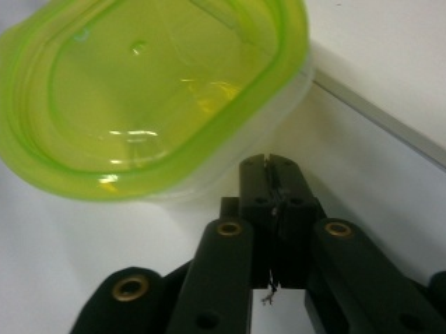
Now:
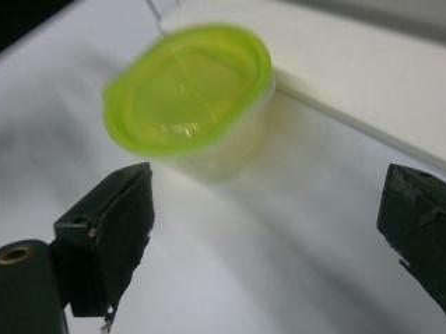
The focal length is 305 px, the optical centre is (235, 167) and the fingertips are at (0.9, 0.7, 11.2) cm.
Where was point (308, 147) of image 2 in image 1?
[338, 170]
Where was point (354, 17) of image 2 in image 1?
out of view
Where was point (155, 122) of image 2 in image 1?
[96, 124]
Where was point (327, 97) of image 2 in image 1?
[380, 93]
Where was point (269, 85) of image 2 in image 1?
[302, 74]
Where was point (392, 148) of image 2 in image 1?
out of view
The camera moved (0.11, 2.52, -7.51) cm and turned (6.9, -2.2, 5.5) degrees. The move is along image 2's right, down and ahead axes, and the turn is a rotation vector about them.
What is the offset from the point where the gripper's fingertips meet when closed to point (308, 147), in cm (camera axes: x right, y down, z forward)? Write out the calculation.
In image 1: (338, 170)
Lens distortion: small
Without the rotation = (338, 170) rotated by (-6.9, 2.2, -5.5) degrees = (354, 196)
Disparity in y = 196 - 147 = 49 px
Pixels from centre = 196 - 167 = 29 px
Depth = (focal length × move down - pixels from centre × move ahead) / disparity = (305 × 2.52 - 29 × (-7.51)) / 49 = (768.6 - (-217.79)) / 49 = 986.39 / 49 = 20.1 cm
Right of the camera = (x - centre x) × depth / focal length = (308 - 235) × 20.1 / 305 = 4.8 cm
Down from the camera = (y - centre y) × depth / focal length = (147 - 167) × 20.1 / 305 = -1.3 cm
From the fingertips = (right, down, depth) - fingertips = (4.8, -1.3, 20.1) - (0.9, 0.7, 11.2) = (3.9, -2.0, 8.9) cm
Would closing now pinch that exact spot? no
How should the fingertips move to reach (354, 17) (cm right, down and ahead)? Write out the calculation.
In image 1: out of view, so can't triangulate
Estimated depth ≈ 23.2 cm
Right of the camera = (x - centre x) × depth / focal length = (354 - 235) × 23.2 / 305 = 9.1 cm
Down from the camera = (y - centre y) × depth / focal length = (17 - 167) × 23.2 / 305 = -11.4 cm
From the fingertips = (right, down, depth) - fingertips = (9.1, -11.4, 23.2) - (0.9, 0.7, 11.2) = (8.2, -12.1, 12.0) cm
Would closing now pinch that exact spot? no
